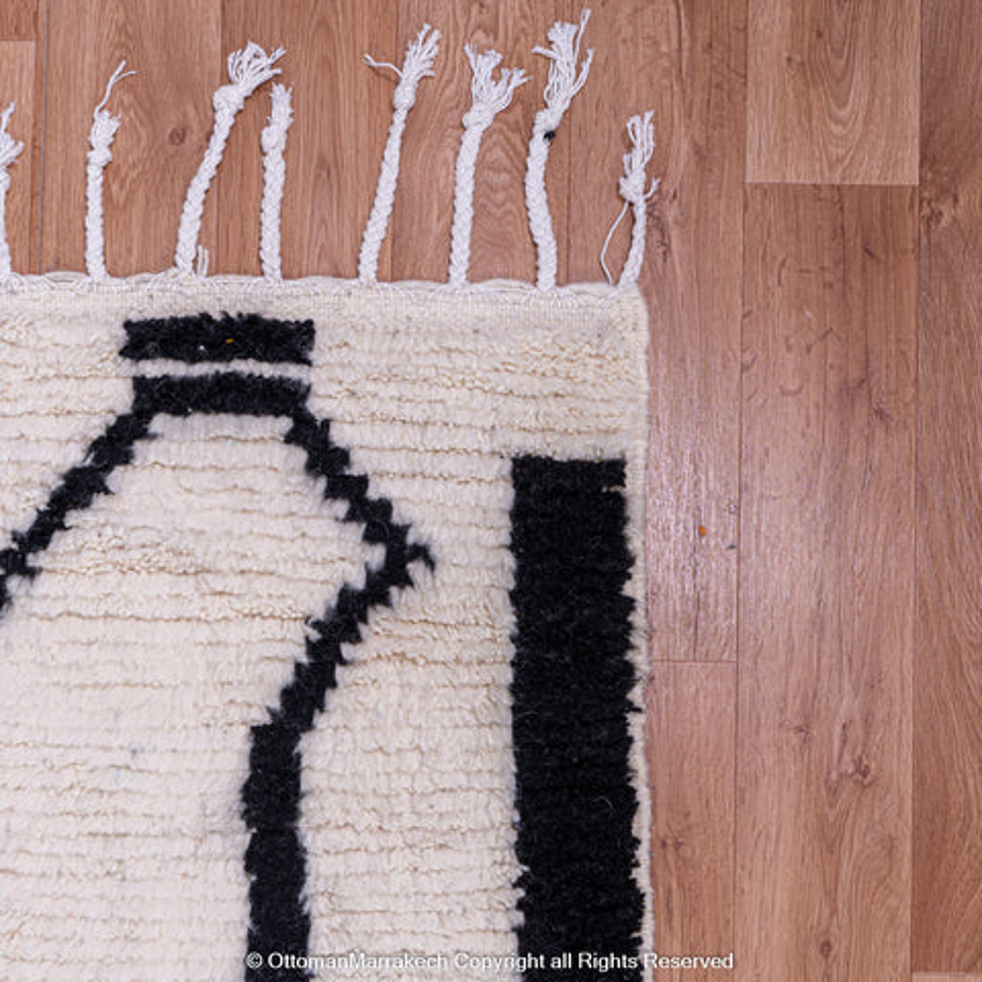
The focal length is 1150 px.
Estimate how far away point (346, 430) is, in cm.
62.7
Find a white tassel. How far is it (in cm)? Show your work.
Location: (547, 131)
Opposite edges: (539, 287), (584, 11)
Size in the image = √((584 − 539)² + (287 − 11)²) = 280 px
True size ≈ 15.5 cm
Distance = focal length × true size ÷ size in the image = 1150 × 15.5 ÷ 280 = 63.7 cm
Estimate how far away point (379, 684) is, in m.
0.619
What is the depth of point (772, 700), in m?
0.635
